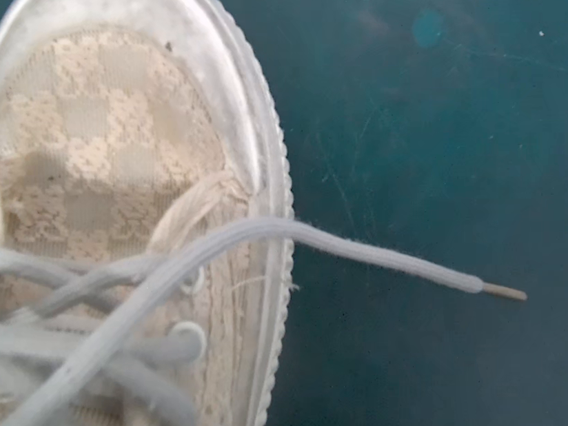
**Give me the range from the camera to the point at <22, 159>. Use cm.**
The camera is 13.1 centimetres from the point at <22, 159>.

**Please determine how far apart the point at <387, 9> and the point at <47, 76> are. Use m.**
About 0.129 metres.

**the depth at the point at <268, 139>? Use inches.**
Roughly 5.0 inches from the viewpoint.

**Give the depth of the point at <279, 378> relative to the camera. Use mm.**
163 millimetres or so.

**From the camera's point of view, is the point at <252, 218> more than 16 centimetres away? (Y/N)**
N

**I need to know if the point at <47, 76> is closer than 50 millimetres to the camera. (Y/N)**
N

